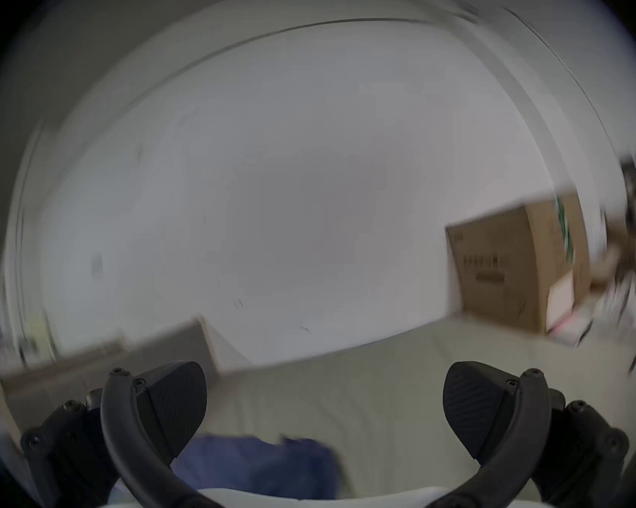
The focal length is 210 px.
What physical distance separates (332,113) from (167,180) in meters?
1.198

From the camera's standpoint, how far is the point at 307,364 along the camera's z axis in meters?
1.005

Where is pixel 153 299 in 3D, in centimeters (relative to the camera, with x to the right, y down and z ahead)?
(-111.9, 29.3, 115.7)

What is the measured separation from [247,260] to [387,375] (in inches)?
35.30

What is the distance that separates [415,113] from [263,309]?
156.6 cm

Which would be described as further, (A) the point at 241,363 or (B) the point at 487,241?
(A) the point at 241,363

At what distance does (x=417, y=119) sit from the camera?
1.141 meters

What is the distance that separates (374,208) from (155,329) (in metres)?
1.623

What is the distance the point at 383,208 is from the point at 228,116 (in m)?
1.217

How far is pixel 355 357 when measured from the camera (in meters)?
0.943

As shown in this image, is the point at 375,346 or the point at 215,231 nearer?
the point at 375,346

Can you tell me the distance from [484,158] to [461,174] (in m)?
0.298

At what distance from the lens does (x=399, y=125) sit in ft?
3.766

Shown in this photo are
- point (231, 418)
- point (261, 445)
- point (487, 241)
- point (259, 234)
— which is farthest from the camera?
point (259, 234)

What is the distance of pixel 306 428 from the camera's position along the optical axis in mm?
501

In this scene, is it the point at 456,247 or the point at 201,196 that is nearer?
the point at 456,247

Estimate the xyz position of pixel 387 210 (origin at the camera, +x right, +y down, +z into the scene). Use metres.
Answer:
(0.385, -0.246, 1.130)

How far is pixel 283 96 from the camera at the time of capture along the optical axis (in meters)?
1.206

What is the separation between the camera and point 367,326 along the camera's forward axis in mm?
1095

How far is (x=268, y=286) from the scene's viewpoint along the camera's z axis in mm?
1133

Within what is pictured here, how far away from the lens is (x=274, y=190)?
116.4 cm

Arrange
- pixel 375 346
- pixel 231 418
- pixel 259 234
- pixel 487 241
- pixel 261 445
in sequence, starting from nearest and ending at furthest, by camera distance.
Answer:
pixel 261 445
pixel 231 418
pixel 487 241
pixel 375 346
pixel 259 234

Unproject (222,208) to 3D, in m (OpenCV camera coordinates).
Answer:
(-0.563, -0.269, 1.173)
